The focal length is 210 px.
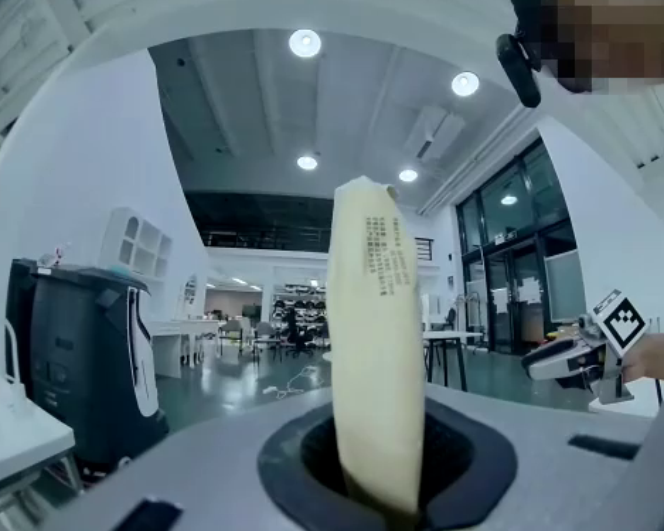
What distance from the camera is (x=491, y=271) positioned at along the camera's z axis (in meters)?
4.500

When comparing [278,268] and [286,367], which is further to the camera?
[278,268]

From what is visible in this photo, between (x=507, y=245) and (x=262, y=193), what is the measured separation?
23.710 feet

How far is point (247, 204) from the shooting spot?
25.187 feet

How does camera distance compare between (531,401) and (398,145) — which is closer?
(531,401)

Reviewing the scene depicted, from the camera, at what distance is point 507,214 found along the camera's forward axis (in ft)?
13.252

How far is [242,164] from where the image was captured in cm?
679.7

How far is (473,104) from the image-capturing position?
3.706 m

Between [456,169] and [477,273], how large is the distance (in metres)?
3.075

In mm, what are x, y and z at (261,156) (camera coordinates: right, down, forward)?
(-2474, -3661, 6863)

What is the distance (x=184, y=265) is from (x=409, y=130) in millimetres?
6119

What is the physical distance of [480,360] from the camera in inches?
136.17

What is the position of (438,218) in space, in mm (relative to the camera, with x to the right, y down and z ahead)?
(3556, -1637, 6587)

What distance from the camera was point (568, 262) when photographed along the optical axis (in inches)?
94.24

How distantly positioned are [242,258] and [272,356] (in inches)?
120.58

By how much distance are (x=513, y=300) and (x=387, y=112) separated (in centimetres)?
561.8

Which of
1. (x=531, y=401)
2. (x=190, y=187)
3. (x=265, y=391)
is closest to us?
(x=531, y=401)

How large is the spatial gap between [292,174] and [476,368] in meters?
7.336

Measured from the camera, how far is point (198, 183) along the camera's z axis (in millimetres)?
6637

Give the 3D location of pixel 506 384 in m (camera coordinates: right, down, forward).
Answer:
(2.208, 1.577, 1.971)

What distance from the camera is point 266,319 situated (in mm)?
6053

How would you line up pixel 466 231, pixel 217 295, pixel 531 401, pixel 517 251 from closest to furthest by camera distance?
pixel 531 401 < pixel 517 251 < pixel 466 231 < pixel 217 295

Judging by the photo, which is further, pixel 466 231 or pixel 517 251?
pixel 466 231
